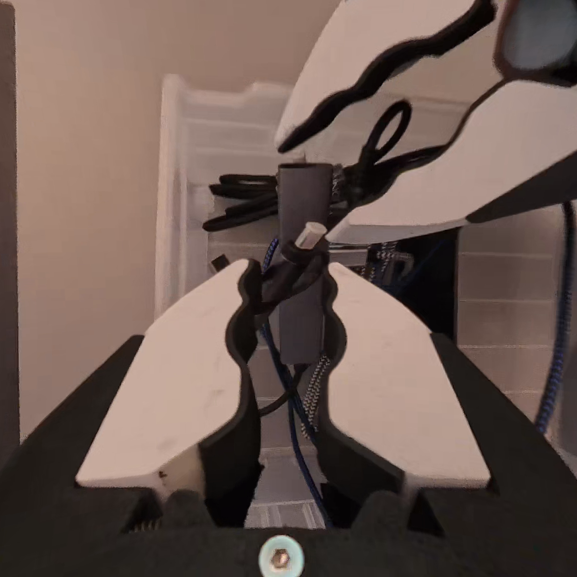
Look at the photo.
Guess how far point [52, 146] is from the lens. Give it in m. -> It's roughly 0.240 m from the lens.
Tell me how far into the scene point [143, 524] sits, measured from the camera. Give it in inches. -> 2.4 in from the camera.
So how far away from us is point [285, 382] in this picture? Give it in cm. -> Maybe 24.2 cm.
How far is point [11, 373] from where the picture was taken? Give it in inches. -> It's 9.3 in away.
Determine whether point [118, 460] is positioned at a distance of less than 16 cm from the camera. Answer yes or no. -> Yes
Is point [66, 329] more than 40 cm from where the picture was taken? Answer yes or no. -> No
